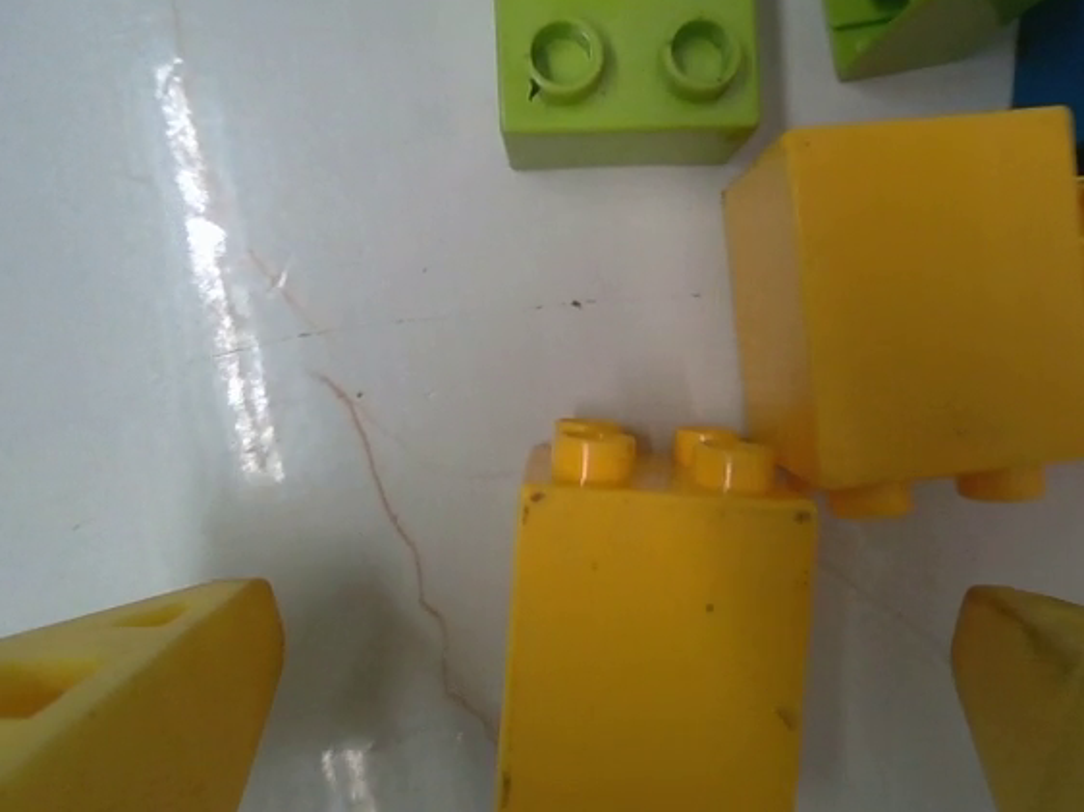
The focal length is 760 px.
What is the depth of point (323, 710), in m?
0.107
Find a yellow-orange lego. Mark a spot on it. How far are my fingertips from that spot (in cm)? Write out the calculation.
Where the fingertips would meet: at (620, 620), depth ≈ 9.4 cm
Yellow-orange lego: at (662, 569), depth ≈ 7.9 cm
Forward = object depth - fingertip depth = 7.9 - 9.4 = -1.5 cm
Right of the fingertips ≈ 0.4 cm
Down from the fingertips ≈ -1.1 cm
Distance = √(forward² + right² + down²) = √((-1.5)² + 0.4² + (-1.1)²) = 1.9 cm
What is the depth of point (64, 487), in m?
0.105
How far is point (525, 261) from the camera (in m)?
0.109
